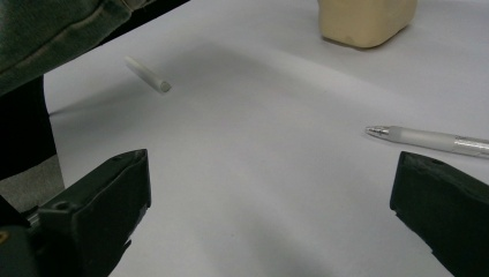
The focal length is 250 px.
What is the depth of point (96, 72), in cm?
41.5
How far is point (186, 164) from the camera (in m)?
0.222
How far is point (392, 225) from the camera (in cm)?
14.5
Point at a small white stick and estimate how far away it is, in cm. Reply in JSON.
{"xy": [137, 68], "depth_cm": 36.9}
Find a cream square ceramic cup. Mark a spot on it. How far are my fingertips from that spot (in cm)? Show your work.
Where the fingertips would meet: pixel (263, 157), depth: about 11.2 cm
Cream square ceramic cup: pixel (359, 22), depth: about 24.1 cm
Forward = object depth - fingertip depth = 24.1 - 11.2 = 12.9 cm
Right of the fingertips: about 10.3 cm
Down from the fingertips: about -12.1 cm
Straight-line distance = sqrt(forward^2 + right^2 + down^2) = sqrt(12.9^2 + 10.3^2 + (-12.1)^2) = 20.5 cm
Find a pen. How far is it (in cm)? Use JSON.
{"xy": [459, 144], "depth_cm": 16.1}
